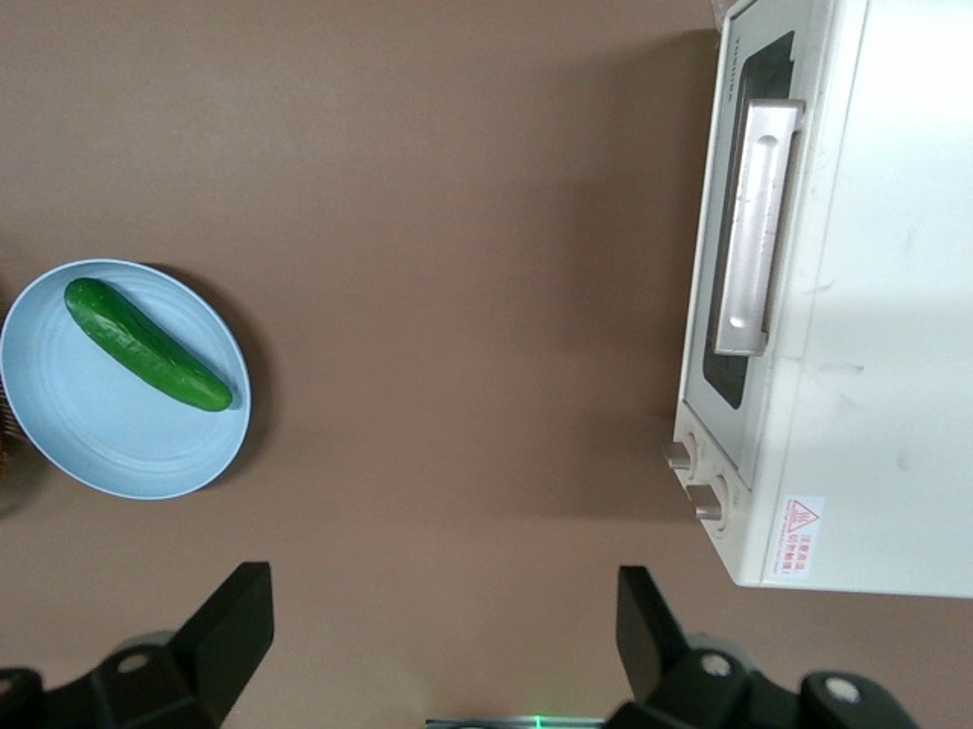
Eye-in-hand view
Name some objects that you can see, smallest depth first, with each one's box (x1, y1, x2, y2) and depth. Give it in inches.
- white toaster oven: [669, 0, 973, 597]; 12.8 in
- green cucumber: [64, 278, 233, 412]; 19.7 in
- light blue plate: [0, 260, 251, 500]; 22.0 in

